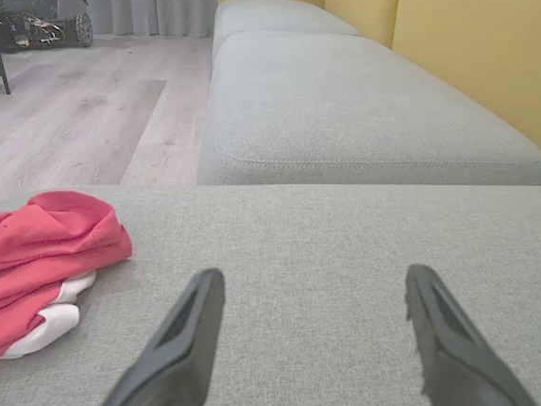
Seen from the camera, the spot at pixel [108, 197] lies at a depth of 0.48 meters.
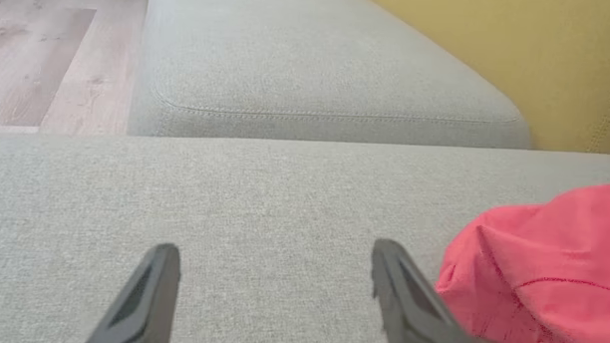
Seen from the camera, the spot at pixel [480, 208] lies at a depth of 0.37 meters.
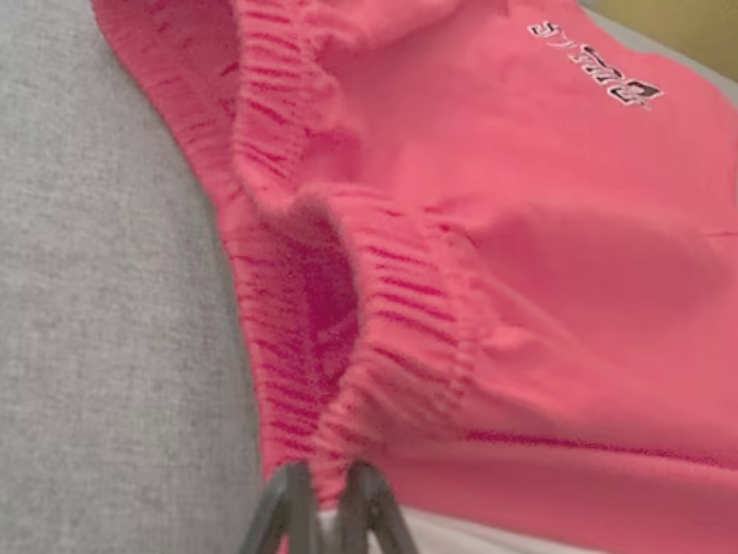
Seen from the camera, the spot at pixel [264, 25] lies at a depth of 0.17 meters.
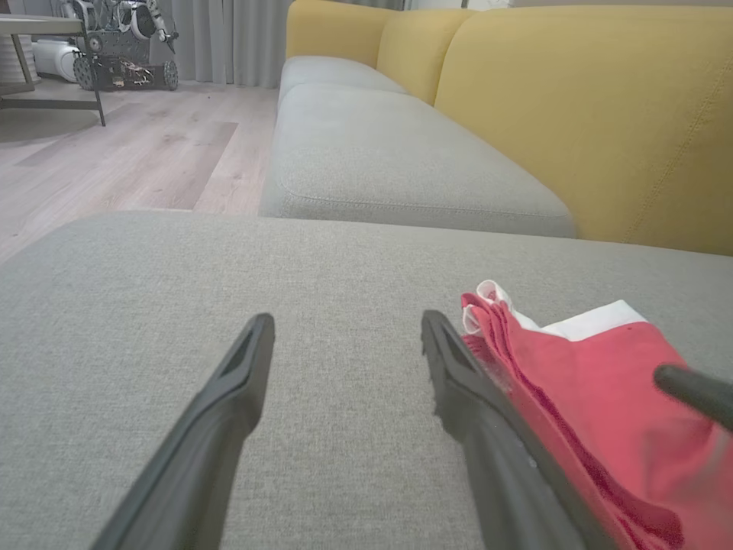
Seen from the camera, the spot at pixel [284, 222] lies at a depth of 0.42 meters.
